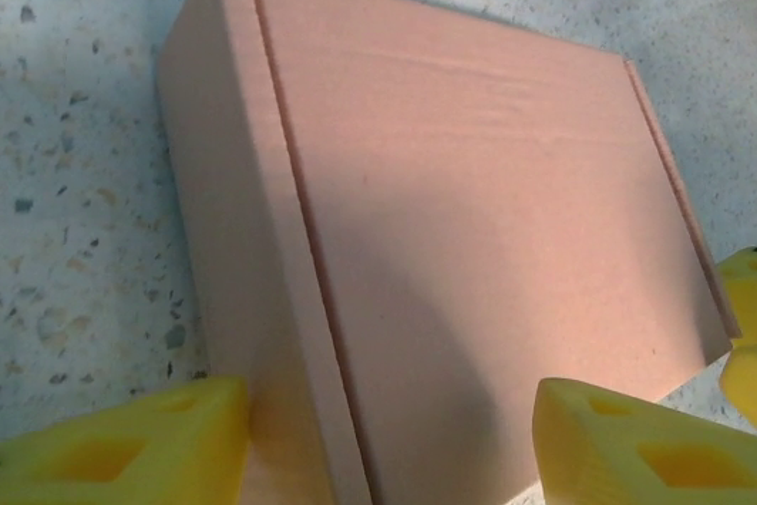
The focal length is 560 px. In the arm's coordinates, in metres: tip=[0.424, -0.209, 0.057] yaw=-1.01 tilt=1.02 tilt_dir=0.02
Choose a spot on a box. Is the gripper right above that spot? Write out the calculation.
Box: pixel (436, 211)
Spot straight below the gripper: (391, 406)
Offset right in the picture ≈ 0.008 m
Offset up in the picture ≈ 0.035 m
Picture right, in the arm's axes = (cos(yaw), sin(yaw)) = (cos(-1.01), sin(-1.01)) = (0.532, -0.847)
Picture up, in the arm's axes = (-sin(yaw), cos(yaw)) = (0.847, 0.532)
Move = offset right × picture right + offset up × picture up = 0.008 × (0.532, -0.847) + 0.035 × (0.847, 0.532) = (0.034, 0.012) m
Goal = tip + move = (0.424, -0.209) + (0.034, 0.012) = (0.458, -0.197) m
Length of the move = √(0.034² + 0.012²) = 0.036 m
Lined up (within 0.02 m)? 0.036 ≥ 0.02, so no
